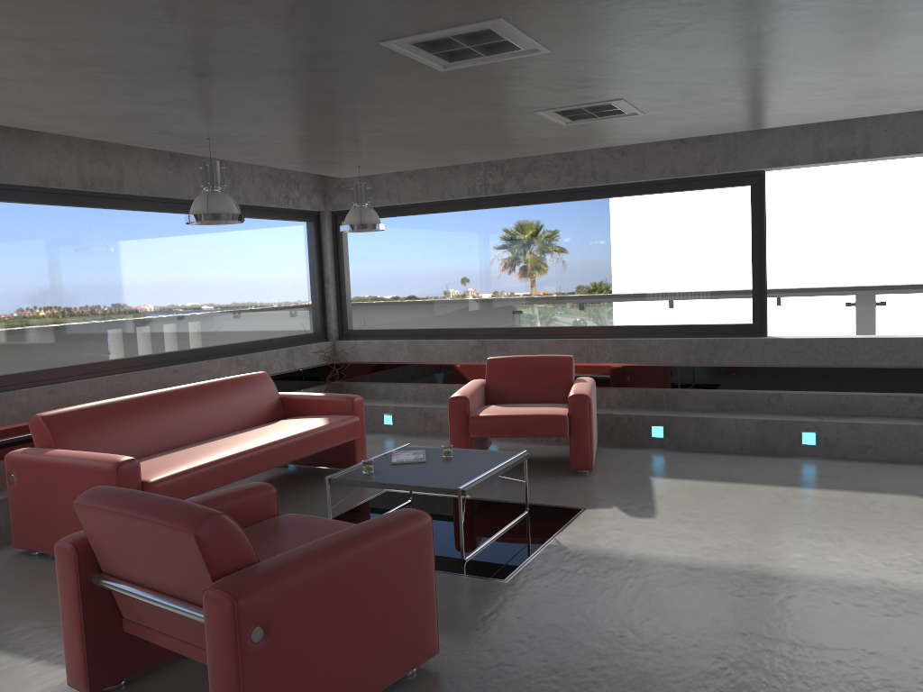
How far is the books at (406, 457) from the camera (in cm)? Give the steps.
Opposite edges: (391, 457), (425, 455)
True size ~ 23.8 cm
Apparent size = sqrt((425 - 391)**2 + (457 - 455)**2) = 34 px
Focal length ~ 800 px
Depth = focal length * true size / apparent size = 800 * 23.8 / 34 = 560.0 cm
